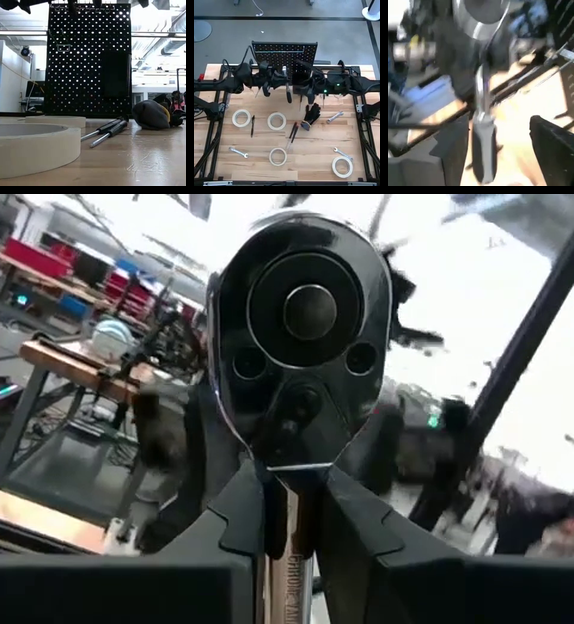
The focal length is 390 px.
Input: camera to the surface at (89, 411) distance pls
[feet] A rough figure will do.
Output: Roughly 10ft.
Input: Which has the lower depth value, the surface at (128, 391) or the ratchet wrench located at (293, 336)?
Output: The ratchet wrench located at (293, 336).
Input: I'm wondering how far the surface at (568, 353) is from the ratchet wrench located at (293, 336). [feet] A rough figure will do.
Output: Roughly 14ft.
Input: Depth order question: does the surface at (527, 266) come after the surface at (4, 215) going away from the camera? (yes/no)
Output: No.
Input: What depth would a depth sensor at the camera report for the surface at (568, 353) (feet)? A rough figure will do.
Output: Roughly 12ft.
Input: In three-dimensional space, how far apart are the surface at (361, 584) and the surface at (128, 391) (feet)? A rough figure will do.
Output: Roughly 6ft.
